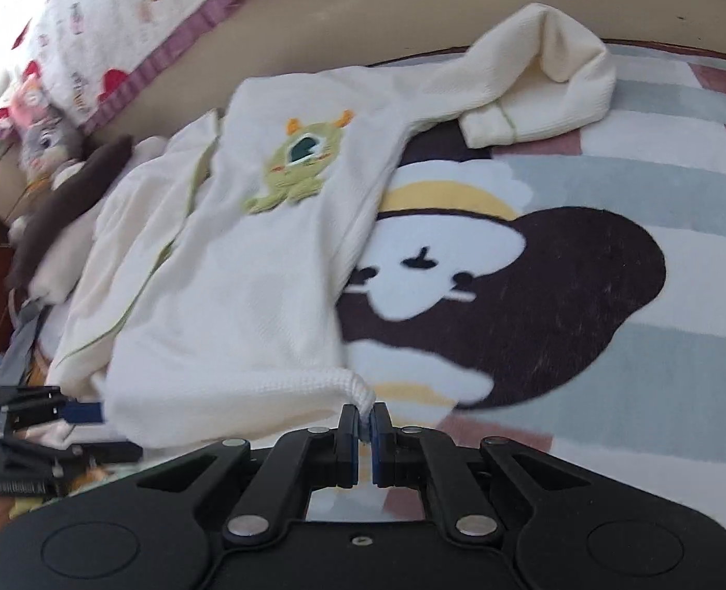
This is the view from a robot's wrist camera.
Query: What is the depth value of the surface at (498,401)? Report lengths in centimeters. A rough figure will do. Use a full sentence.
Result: The range from the camera to the surface at (498,401) is 17 centimeters.
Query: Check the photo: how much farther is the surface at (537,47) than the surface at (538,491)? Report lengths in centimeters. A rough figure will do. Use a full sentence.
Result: Subtracting the depth of the surface at (538,491) from that of the surface at (537,47) gives 19 centimeters.
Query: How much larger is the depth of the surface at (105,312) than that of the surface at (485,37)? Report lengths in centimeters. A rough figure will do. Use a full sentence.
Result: Depth-wise, the surface at (105,312) exceeds the surface at (485,37) by 14 centimeters.
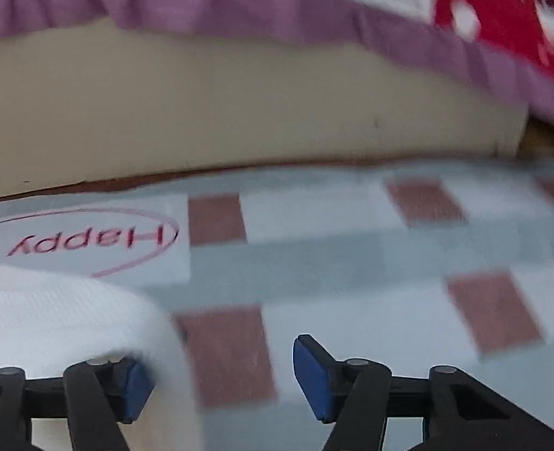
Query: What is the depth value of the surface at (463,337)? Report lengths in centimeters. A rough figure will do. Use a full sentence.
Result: The range from the camera to the surface at (463,337) is 24 centimeters.
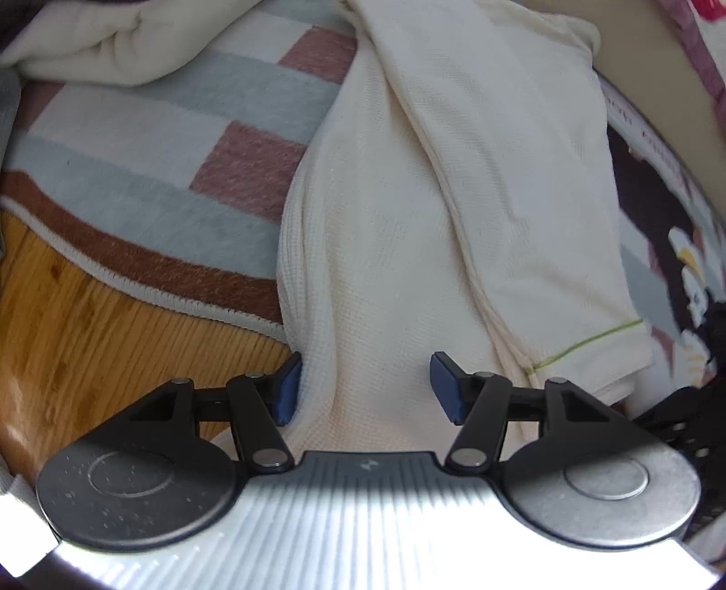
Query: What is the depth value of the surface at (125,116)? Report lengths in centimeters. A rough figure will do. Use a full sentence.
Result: The range from the camera to the surface at (125,116) is 17 centimeters.
